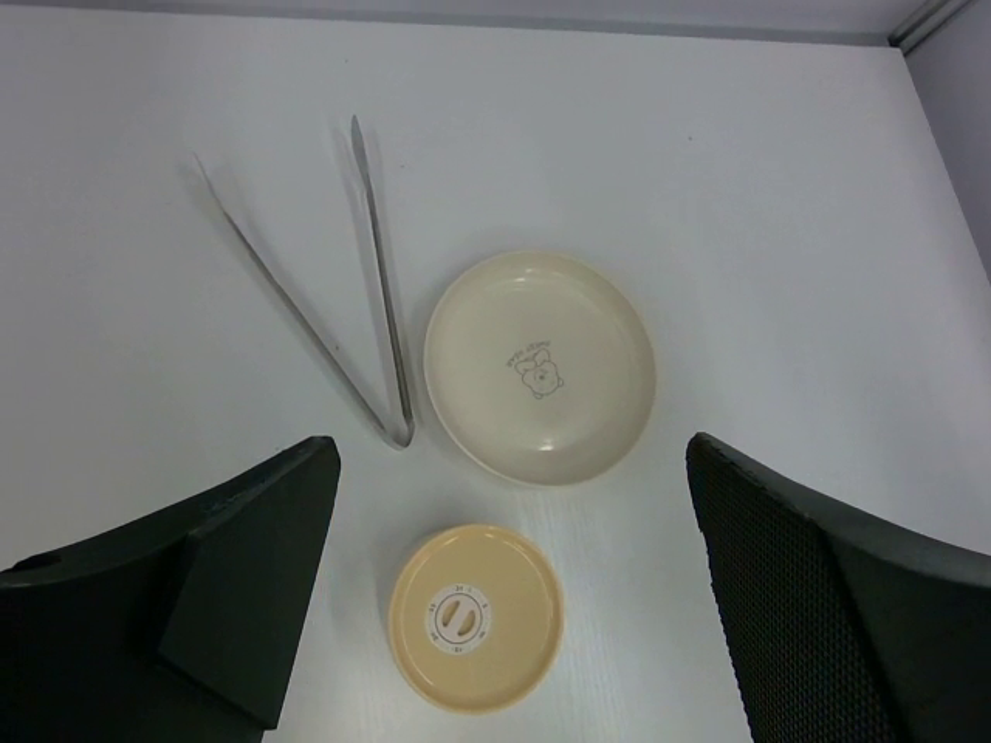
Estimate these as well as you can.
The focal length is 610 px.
[request] Grasp planning: width of the lunch box @ <538, 366>? (Unit: inches) Leave out the unit.
[reply] 7.8
